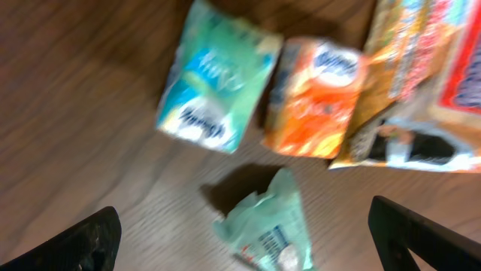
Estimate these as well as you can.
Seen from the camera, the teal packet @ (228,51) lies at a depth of 128 mm.
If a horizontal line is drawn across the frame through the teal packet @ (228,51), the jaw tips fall below it.
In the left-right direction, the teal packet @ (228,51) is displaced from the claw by 6 mm to the left.
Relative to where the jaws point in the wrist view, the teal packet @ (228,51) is 58 mm up.
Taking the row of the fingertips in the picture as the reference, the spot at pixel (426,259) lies below it.
